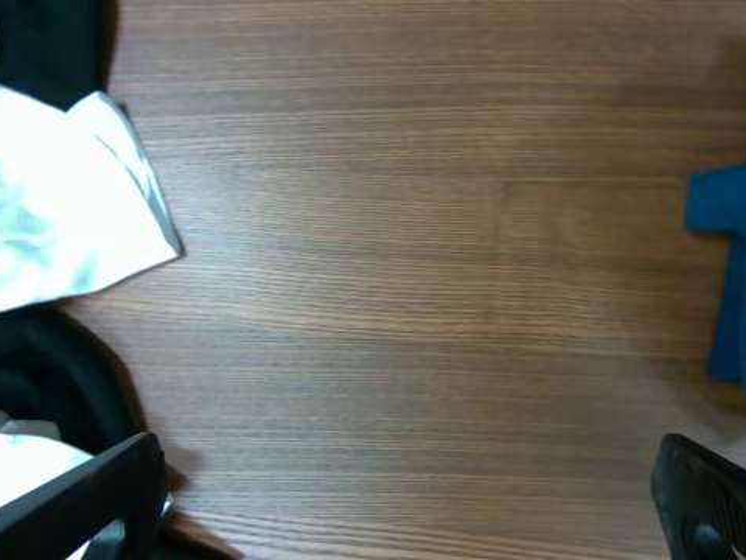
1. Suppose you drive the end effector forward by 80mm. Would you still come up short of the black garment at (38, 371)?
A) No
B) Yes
B
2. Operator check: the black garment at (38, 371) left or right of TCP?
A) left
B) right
A
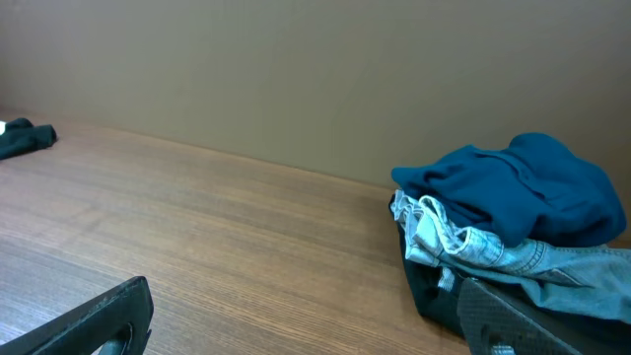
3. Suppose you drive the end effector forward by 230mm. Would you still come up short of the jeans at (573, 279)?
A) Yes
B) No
B
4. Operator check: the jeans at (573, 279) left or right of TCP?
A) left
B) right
B
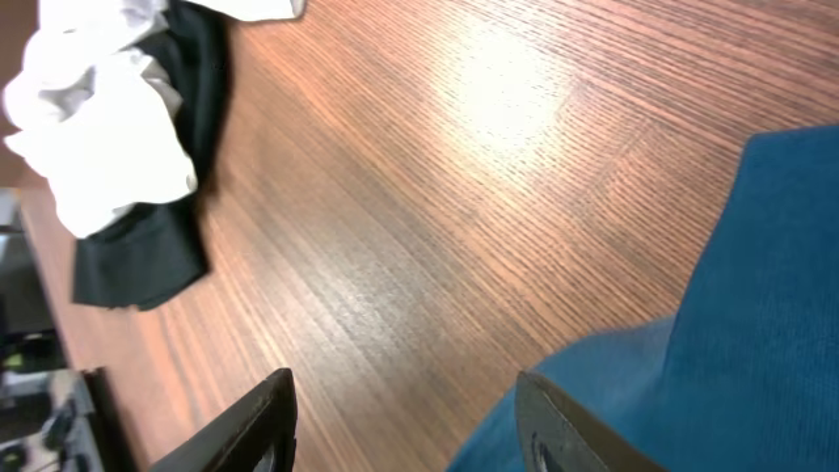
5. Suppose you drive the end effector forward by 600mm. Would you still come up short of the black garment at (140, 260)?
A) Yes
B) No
B
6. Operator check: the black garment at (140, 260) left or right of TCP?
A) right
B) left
B
